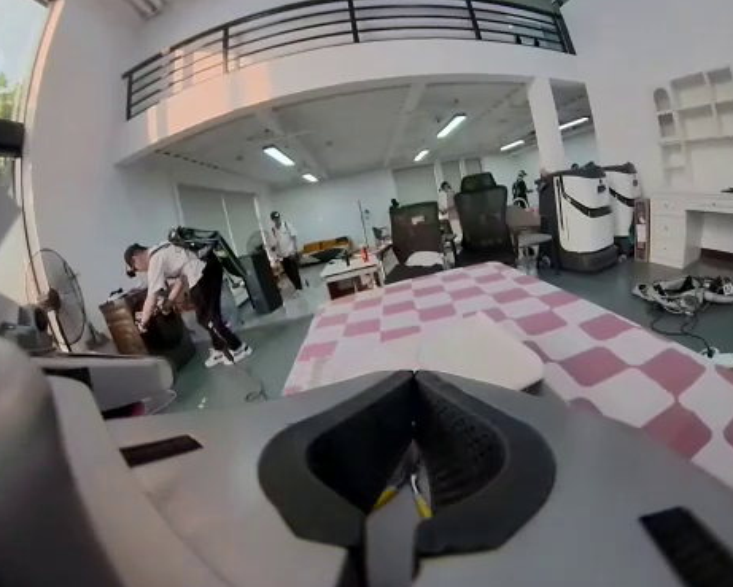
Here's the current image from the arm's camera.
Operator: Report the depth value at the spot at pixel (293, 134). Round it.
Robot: About 318 cm.
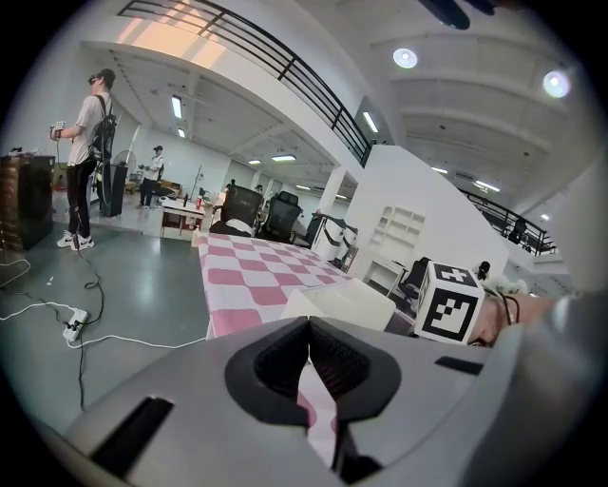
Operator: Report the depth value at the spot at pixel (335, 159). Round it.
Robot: About 287 cm.
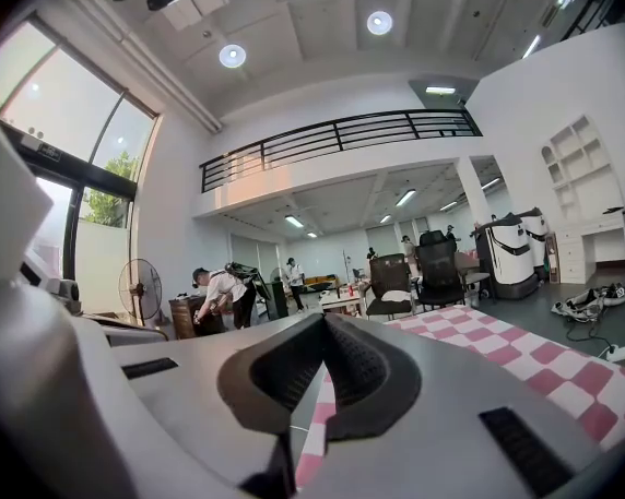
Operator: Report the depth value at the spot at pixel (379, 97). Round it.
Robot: About 252 cm.
